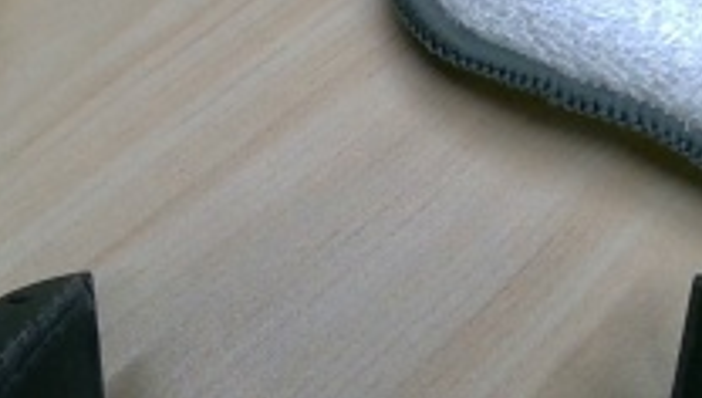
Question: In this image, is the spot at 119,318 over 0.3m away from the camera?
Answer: No

